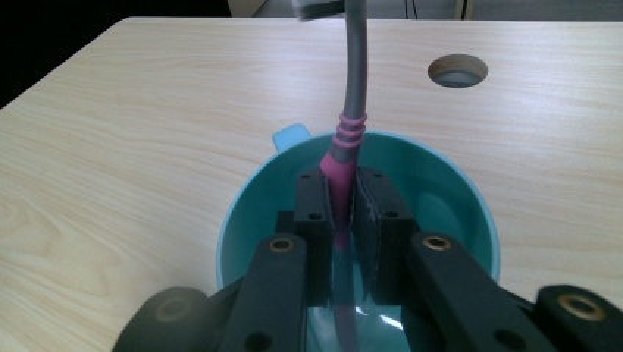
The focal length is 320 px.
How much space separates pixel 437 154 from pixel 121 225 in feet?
0.832

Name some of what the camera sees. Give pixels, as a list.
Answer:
- toothbrush (350, 88)

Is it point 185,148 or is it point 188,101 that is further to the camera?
point 188,101

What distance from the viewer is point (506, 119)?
0.241 metres

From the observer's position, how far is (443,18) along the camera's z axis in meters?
1.472

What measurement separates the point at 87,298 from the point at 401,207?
9.62 inches

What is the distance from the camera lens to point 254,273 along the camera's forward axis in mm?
61

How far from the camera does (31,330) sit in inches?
8.59

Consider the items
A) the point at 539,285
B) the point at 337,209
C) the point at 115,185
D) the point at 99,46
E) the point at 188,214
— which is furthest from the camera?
the point at 99,46

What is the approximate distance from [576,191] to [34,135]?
52.8 cm

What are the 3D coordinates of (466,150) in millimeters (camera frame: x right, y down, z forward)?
(113, -18, 232)

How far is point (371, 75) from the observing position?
307mm

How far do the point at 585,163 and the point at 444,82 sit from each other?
0.129 m

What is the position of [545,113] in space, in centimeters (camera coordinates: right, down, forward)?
(17.5, -4.6, 23.6)

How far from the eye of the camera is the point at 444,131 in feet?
0.809

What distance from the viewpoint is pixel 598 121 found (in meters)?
0.223

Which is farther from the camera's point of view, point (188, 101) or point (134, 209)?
point (188, 101)

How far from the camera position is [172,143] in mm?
311
